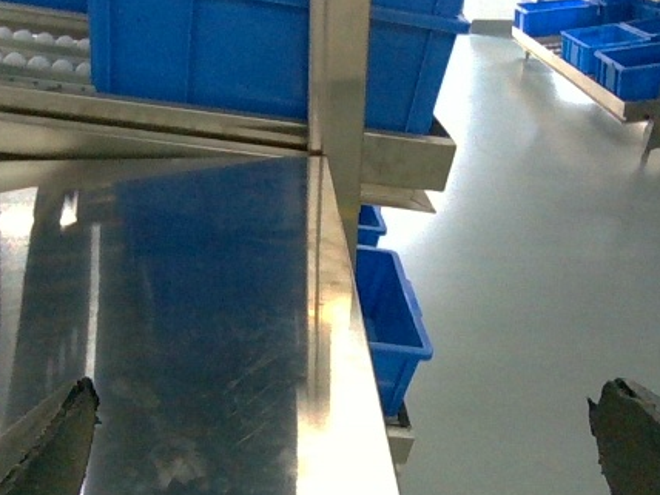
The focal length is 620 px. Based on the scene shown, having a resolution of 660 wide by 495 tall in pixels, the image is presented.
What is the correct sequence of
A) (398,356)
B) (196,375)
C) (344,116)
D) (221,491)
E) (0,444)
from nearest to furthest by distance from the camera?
(0,444) < (221,491) < (196,375) < (344,116) < (398,356)

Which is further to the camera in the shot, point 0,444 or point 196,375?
point 196,375

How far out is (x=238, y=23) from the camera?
29.83 inches

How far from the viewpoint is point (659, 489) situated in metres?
0.09

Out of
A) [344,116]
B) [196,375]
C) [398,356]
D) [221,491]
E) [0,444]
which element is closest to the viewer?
[0,444]

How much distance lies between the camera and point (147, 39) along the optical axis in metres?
0.77

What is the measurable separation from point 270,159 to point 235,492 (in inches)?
19.09

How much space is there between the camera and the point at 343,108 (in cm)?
72.3

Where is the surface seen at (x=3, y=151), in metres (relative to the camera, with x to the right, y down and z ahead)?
(-0.404, -0.119, 0.734)

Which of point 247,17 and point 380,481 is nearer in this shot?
point 380,481

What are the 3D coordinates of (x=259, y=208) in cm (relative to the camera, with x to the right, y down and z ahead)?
(-7.3, -4.0, 62.9)

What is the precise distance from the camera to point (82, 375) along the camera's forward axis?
398 mm

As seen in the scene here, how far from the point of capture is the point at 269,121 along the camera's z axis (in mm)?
773

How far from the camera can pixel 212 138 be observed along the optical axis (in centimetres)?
77.3

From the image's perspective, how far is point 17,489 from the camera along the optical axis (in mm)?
72

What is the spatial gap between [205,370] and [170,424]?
0.05 meters

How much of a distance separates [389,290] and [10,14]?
0.93 metres

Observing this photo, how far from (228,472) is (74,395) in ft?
0.87

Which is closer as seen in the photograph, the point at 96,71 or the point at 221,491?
the point at 221,491

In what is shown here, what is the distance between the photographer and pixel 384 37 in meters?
0.77

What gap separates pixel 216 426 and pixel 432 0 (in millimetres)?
598

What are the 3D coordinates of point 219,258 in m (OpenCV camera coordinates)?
(-0.098, 0.010, 0.541)

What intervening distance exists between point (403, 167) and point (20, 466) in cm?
78.1
